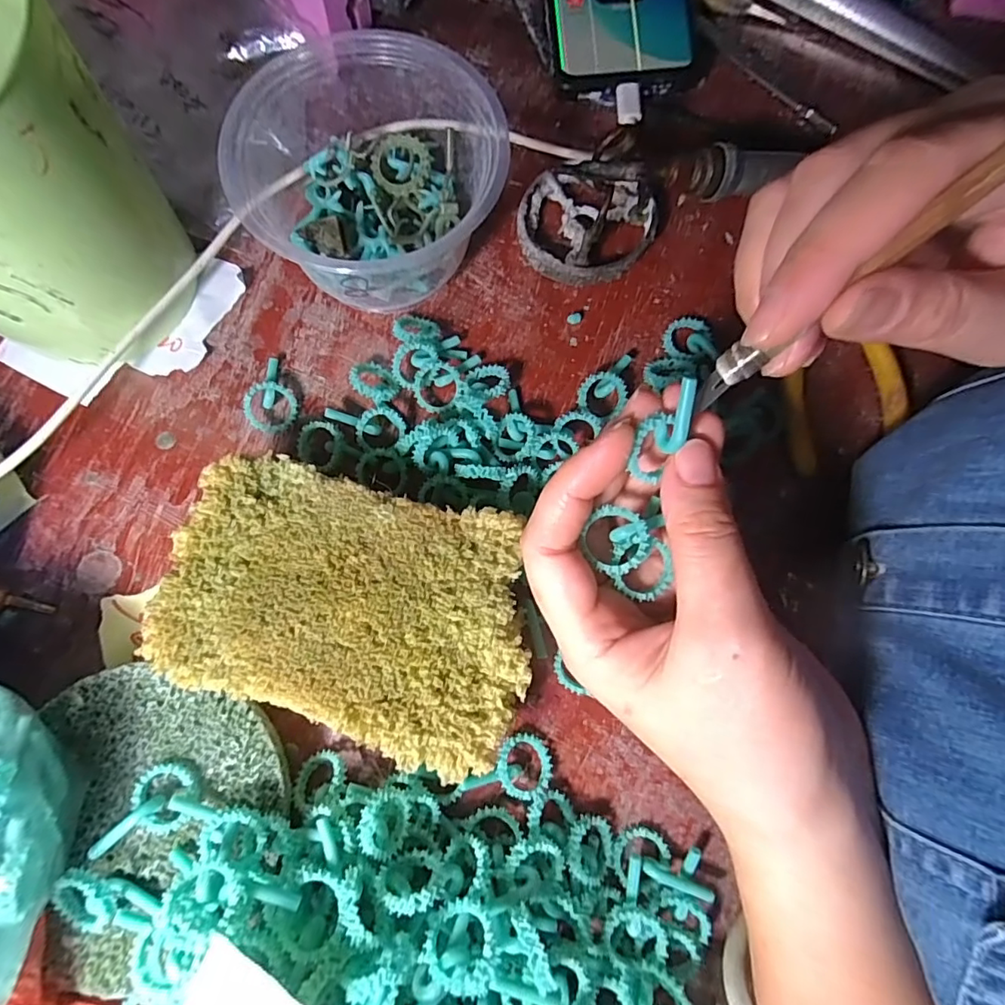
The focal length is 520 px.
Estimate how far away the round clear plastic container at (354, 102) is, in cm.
24.0
